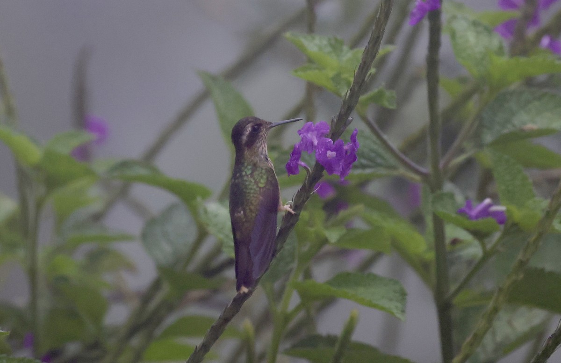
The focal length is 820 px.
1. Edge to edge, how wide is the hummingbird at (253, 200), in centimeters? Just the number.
2.7
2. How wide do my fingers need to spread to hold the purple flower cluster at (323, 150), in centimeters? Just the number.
2.7
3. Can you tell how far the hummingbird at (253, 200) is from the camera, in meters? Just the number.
0.371
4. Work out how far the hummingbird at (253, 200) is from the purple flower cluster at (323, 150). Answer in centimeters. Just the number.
4.5
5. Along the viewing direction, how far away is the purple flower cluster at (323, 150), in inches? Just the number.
13.6
